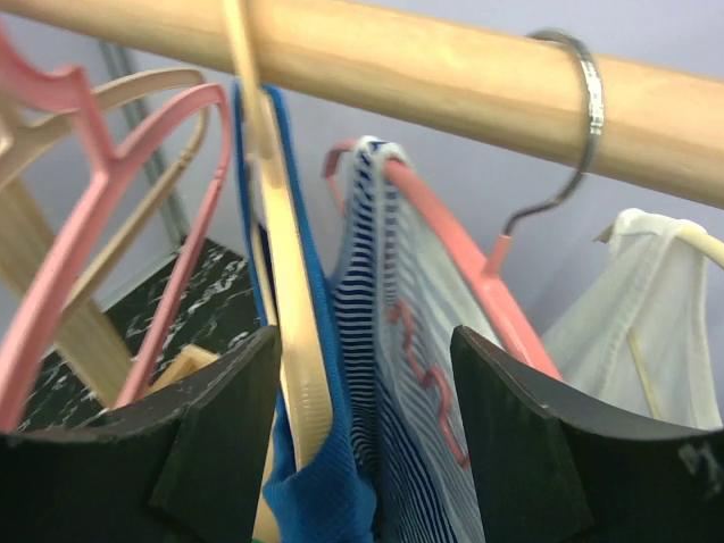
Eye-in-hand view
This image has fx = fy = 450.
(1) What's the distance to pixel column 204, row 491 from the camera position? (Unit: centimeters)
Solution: 8.3 cm
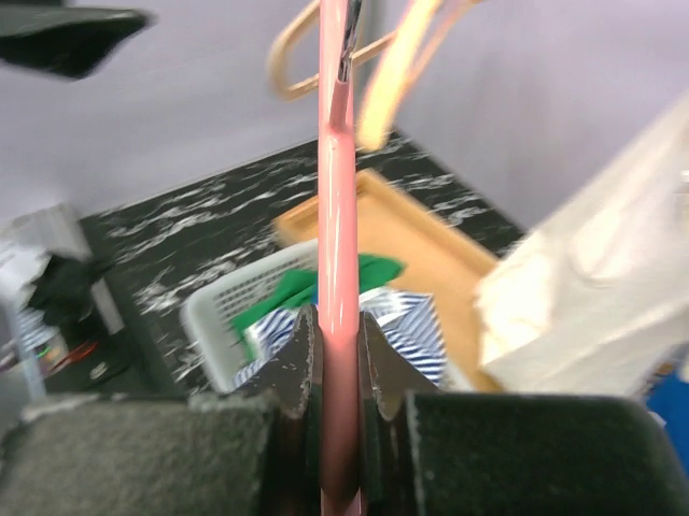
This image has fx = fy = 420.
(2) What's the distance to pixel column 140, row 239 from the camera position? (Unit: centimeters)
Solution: 77.6 cm
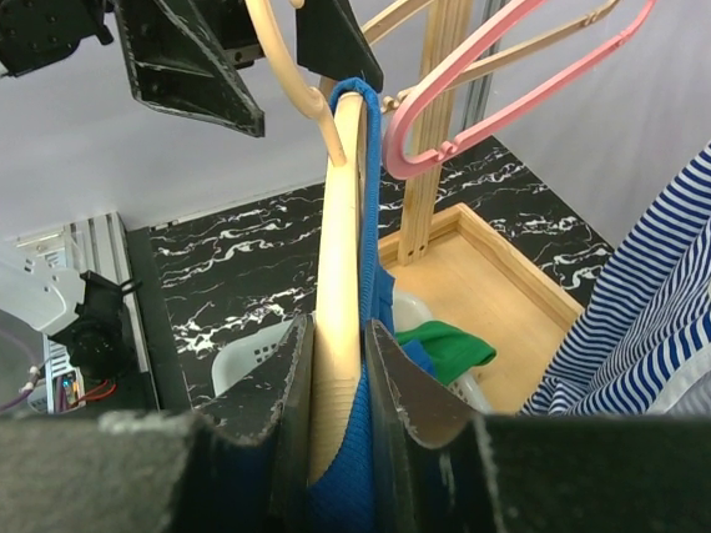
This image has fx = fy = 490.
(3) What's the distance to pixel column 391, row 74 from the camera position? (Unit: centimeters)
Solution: 88.1 cm
